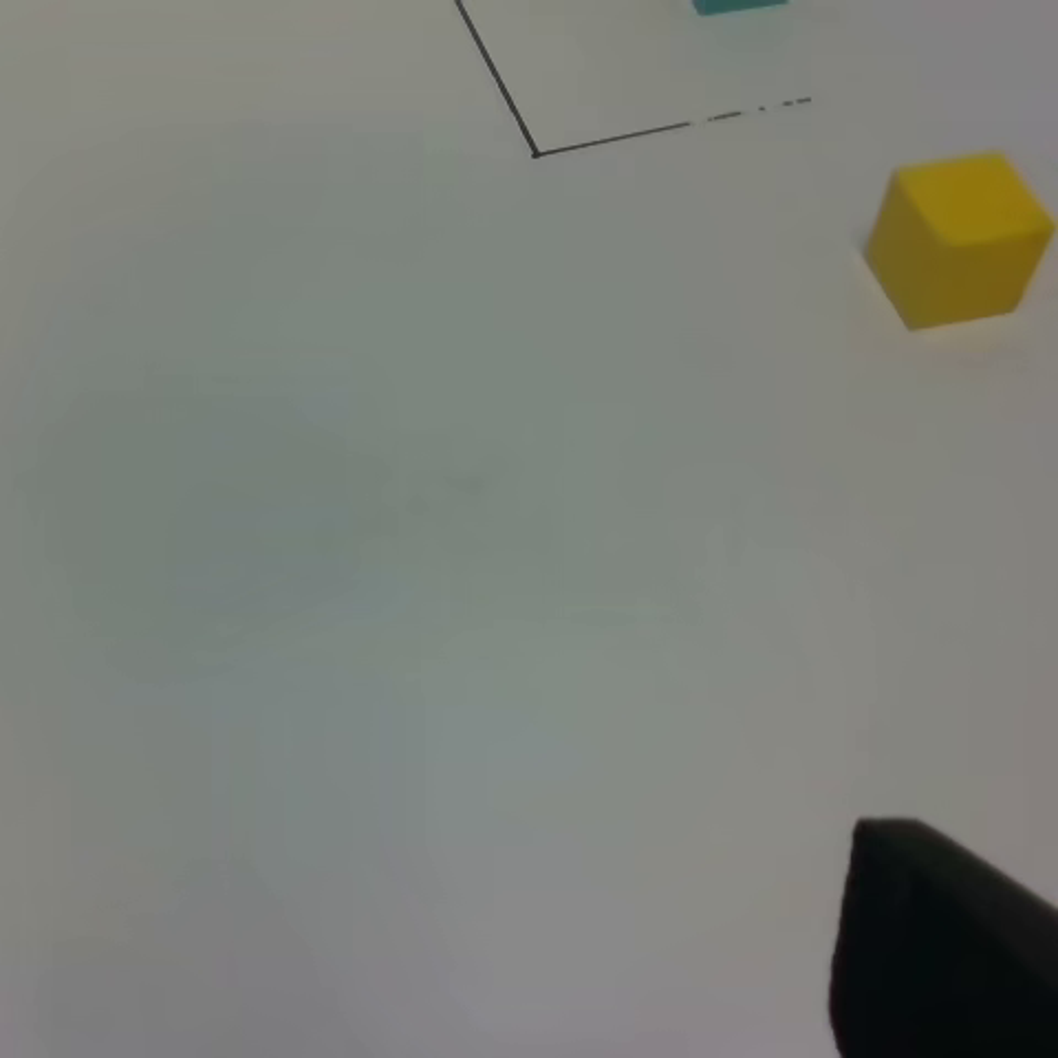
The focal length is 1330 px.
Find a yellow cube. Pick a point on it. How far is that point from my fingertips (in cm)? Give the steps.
Where the fingertips would meet: at (401, 863), depth ≈ 12.4 cm
Yellow cube: at (962, 232), depth ≈ 44.0 cm
Ahead = object depth - fingertip depth = 44.0 - 12.4 = 31.6 cm
Right of the fingertips ≈ 19.1 cm
Down from the fingertips ≈ -13.0 cm
Distance = √(ahead² + right² + down²) = √(31.6² + 19.1² + (-13.0)²) = 39.1 cm
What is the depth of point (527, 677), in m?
0.373
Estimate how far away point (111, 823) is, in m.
0.344
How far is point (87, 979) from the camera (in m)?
0.319
